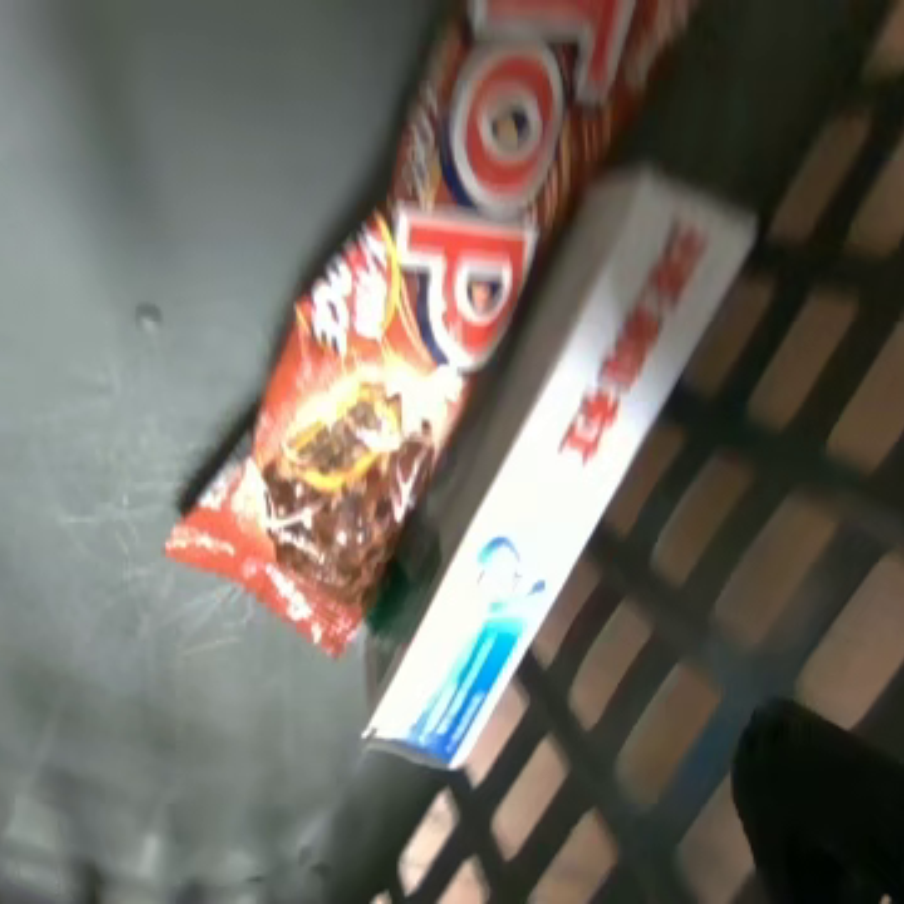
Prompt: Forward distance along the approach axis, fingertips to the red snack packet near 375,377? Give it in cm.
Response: around 10.4 cm

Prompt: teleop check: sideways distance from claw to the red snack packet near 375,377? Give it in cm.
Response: 0.8 cm right

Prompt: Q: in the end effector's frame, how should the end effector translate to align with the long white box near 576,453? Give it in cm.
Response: 4.6 cm right / 0.3 cm up

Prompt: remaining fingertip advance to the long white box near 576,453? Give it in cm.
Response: around 7.1 cm

